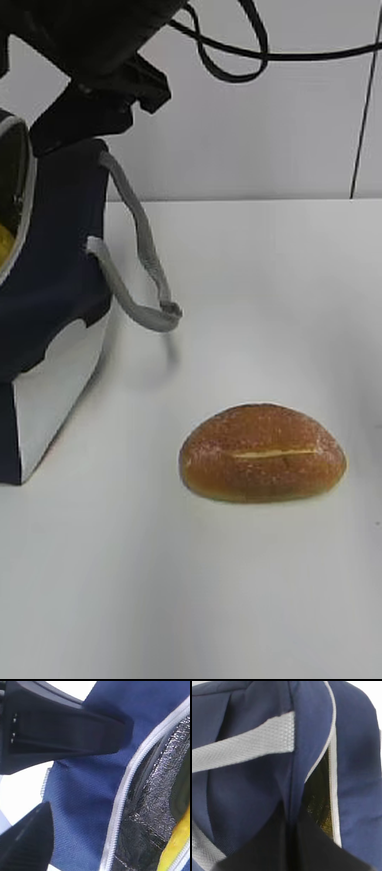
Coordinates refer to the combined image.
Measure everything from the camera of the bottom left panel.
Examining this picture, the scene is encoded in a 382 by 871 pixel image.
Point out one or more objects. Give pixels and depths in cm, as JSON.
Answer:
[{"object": "slit", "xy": [124, 856], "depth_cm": 29.1}]

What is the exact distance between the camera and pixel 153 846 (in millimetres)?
325

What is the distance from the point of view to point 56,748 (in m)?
0.154

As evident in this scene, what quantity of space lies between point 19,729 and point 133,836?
0.737 ft

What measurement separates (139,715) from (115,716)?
15 mm

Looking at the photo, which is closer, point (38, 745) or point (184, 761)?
point (38, 745)

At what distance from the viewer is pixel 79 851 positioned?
19.0cm

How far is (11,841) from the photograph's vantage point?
9.0 centimetres

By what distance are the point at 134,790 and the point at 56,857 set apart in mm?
174

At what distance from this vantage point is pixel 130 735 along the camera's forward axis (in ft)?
0.560

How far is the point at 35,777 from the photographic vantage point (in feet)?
1.966

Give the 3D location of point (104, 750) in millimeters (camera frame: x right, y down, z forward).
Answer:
(6, -16, 161)

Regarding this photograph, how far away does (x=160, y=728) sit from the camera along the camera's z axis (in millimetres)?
162

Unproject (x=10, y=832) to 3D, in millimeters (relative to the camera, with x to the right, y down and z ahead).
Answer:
(-28, 19, 96)

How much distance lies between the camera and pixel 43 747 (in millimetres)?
152

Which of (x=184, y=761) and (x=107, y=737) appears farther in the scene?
(x=184, y=761)

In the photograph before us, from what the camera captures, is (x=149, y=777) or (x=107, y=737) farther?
(x=149, y=777)

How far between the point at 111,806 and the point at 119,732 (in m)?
0.052
